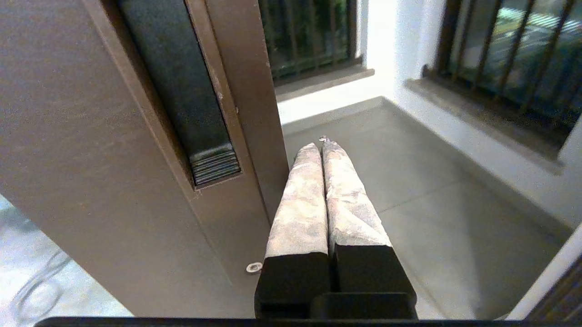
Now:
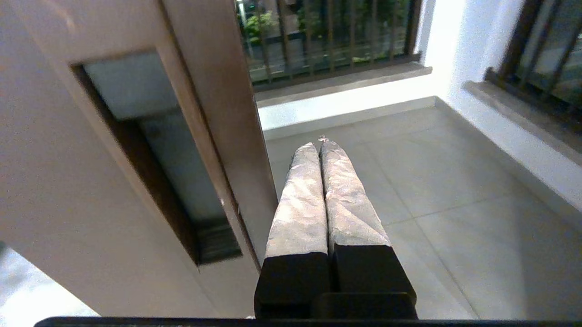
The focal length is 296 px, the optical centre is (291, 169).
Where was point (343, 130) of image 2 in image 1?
[296, 137]
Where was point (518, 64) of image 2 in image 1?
[448, 60]
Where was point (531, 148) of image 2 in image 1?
[469, 136]
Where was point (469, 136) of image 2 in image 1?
[414, 130]
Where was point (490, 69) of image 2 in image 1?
[425, 66]
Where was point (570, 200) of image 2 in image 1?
[507, 181]
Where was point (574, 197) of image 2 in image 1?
[510, 177]
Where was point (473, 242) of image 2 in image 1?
[427, 232]
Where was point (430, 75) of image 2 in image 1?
[373, 76]
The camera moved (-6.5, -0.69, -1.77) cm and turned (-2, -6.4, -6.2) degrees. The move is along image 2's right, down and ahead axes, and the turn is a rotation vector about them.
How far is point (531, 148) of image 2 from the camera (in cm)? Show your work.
Match in image 1: (469, 136)
Lens distortion: small
Corrected for the turn = (469, 136) rotated by (2, 6.4, 6.2) degrees = (522, 145)
Shift in x = 522 − 531 = -9 px, too small to triangulate
Depth by eye ≈ 136.2 cm
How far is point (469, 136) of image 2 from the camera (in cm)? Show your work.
Match in image 1: (414, 130)
Lens distortion: small
Corrected for the turn = (414, 130) rotated by (2, 6.4, 6.2) degrees = (460, 133)
Shift in x = 460 − 469 = -9 px, too small to triangulate
Depth by eye ≈ 163.8 cm
